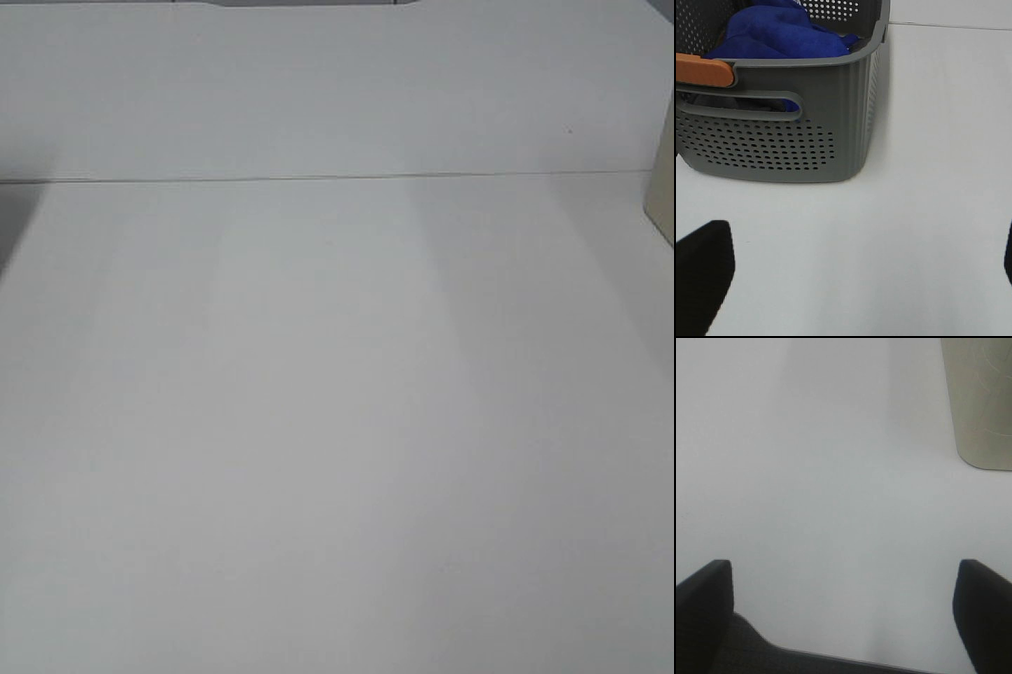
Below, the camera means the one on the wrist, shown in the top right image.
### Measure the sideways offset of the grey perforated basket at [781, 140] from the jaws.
9.0 centimeters left

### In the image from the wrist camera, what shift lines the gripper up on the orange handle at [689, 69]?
14.3 centimeters left / 3.6 centimeters up

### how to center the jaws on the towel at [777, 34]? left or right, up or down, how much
12.0 centimeters left / 5.6 centimeters up

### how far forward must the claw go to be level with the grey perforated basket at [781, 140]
24.4 centimeters

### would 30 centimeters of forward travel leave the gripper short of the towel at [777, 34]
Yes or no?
yes

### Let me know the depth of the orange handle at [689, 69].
28.1 centimeters

